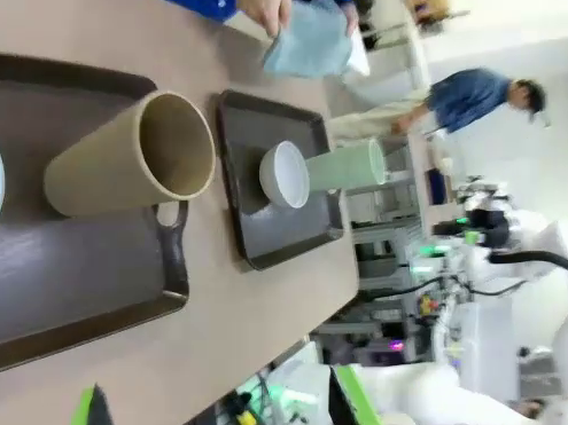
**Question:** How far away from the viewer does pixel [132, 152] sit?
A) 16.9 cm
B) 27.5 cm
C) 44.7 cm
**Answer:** B) 27.5 cm

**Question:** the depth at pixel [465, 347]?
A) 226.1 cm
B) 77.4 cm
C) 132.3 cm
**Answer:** A) 226.1 cm

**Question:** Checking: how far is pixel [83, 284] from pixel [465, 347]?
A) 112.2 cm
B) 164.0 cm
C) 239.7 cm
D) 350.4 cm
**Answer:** C) 239.7 cm

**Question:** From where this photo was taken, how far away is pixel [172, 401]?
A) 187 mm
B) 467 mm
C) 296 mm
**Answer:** B) 467 mm

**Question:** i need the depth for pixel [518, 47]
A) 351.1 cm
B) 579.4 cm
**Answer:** A) 351.1 cm

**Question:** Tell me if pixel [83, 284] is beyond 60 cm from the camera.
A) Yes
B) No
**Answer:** B) No

